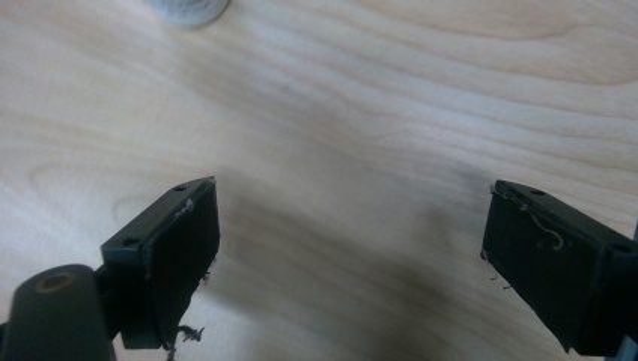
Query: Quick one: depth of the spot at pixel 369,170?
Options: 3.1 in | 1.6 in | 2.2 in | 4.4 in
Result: 4.4 in
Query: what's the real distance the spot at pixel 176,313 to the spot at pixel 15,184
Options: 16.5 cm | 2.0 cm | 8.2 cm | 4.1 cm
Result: 8.2 cm
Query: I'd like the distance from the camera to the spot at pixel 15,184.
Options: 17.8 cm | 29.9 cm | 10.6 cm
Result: 10.6 cm
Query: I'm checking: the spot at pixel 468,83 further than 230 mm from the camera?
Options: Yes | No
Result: No
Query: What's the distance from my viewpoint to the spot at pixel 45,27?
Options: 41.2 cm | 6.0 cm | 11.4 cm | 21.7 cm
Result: 11.4 cm
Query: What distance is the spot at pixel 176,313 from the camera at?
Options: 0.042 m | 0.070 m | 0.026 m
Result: 0.070 m
